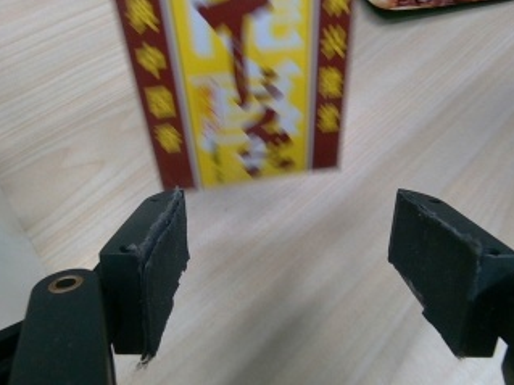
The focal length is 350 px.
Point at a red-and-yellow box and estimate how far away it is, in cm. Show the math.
Position in the image: (239, 58)
Edges: (139, 93), (344, 93)
Span in pixels = 344 − 139 = 205 px
Real span ≈ 6.8 cm
Depth = focal length × real span ÷ span in pixels = 350 × 6.8 ÷ 205 = 11.6 cm
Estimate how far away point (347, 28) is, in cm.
10.9
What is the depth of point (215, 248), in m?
0.157
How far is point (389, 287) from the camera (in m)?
0.145
